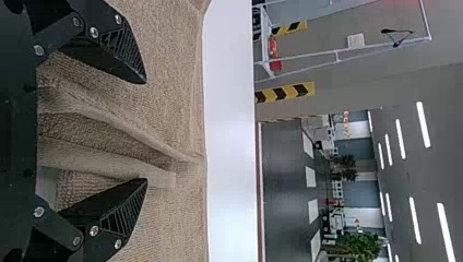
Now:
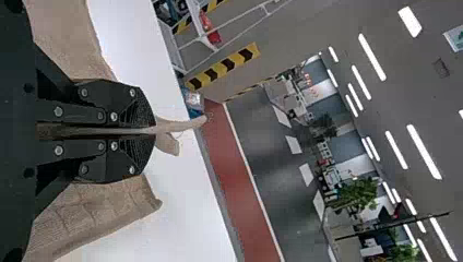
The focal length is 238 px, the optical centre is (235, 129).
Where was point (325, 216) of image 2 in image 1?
[318, 259]
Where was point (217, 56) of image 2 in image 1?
[272, 82]
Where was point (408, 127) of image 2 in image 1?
[439, 205]
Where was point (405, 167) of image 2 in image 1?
[419, 241]
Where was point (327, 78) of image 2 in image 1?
[364, 119]
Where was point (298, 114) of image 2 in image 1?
[324, 147]
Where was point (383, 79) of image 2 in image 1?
[427, 146]
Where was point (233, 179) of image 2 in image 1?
hidden
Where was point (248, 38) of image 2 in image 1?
[308, 76]
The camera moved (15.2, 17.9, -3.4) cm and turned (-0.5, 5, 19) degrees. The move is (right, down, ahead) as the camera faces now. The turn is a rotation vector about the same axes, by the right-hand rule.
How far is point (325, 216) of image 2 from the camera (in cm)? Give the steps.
Same point in image 1: (318, 259)
Lens distortion: small
With the camera's turn undone = (318, 259) rotated by (0.5, -5, -19) degrees = (331, 223)
Disparity in y = 223 − 216 = 7 px, too small to triangulate
Depth by eye ≈ 662.8 cm
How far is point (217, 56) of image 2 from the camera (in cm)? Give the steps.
Same point in image 1: (272, 82)
Lens distortion: small
With the camera's turn undone = (272, 82) rotated by (0.5, -5, -19) degrees = (234, 74)
Disparity in y = 74 − 56 = 18 px
Pixels from centre = 74 − 129 = -55 px
Depth = (focal length × move down − pixels from centre × move ahead) / disparity = (238 × 17.9 − (-55) × (-3.4)) / 18 = (4260.2 − 187) / 18 = 4073.2 / 18 = 226.3 cm
